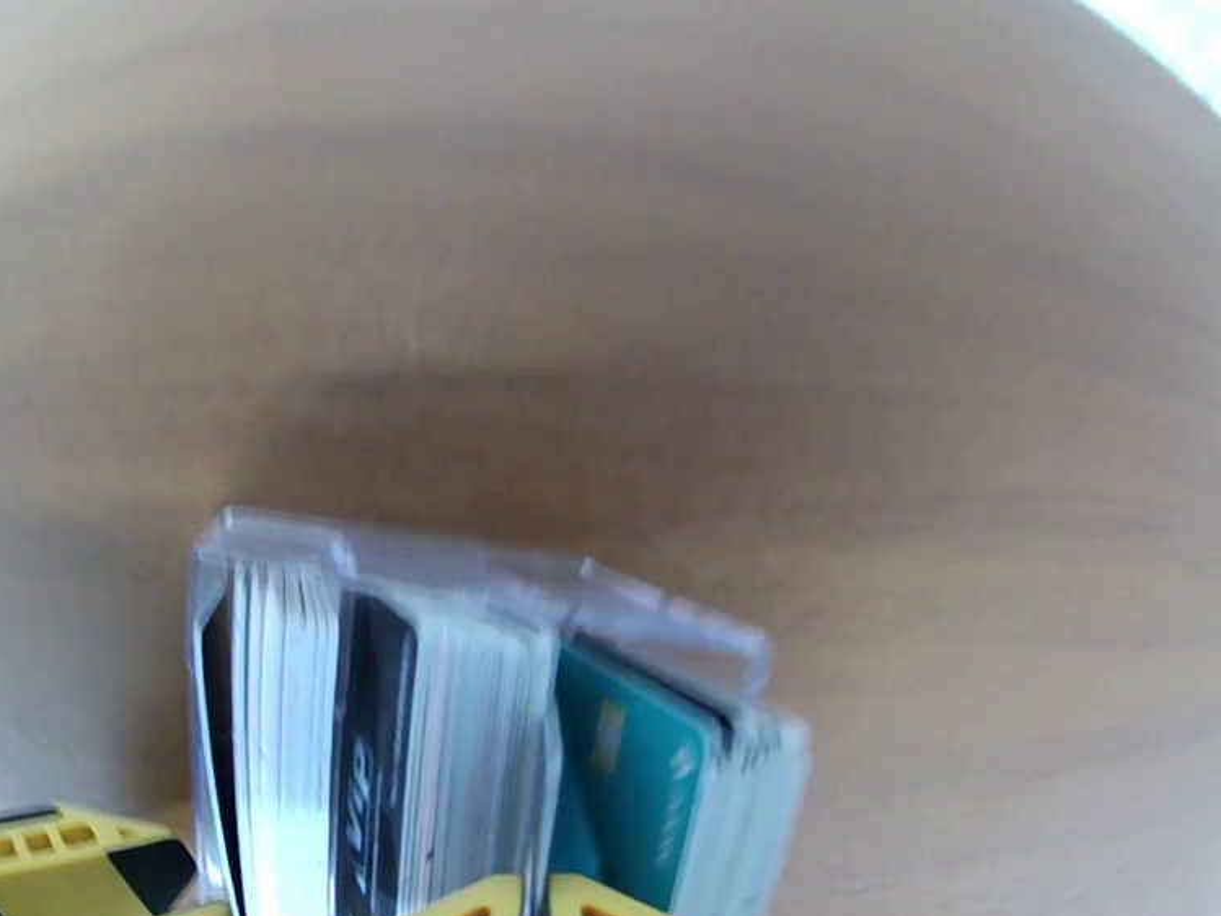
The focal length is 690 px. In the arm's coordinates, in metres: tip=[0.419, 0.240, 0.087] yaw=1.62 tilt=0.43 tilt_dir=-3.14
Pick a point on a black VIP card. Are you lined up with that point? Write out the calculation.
Black VIP card: pixel (375, 641)
Where the gripper would land: (573, 845)
Gap right in the picture ≈ -0.029 m
Gap up in the picture ≈ 0.033 m
Picture right, in the arm's axes = (cos(yaw), sin(yaw)) = (cos(1.62), sin(1.62)) = (-0.049, 0.999)
Picture up, in the arm's axes = (-sin(yaw), cos(yaw)) = (-0.999, -0.049)
Move = gap right × picture right + gap up × picture up = -0.029 × (-0.049, 0.999) + 0.033 × (-0.999, -0.049) = (-0.032, -0.031) m
Goal = tip + move = (0.419, 0.240) + (-0.032, -0.031) = (0.387, 0.209) m
Length of the move = √((-0.032)² + (-0.031)²) = 0.045 m
Lined up (within 0.02 m)? 0.045 ≥ 0.02, so no
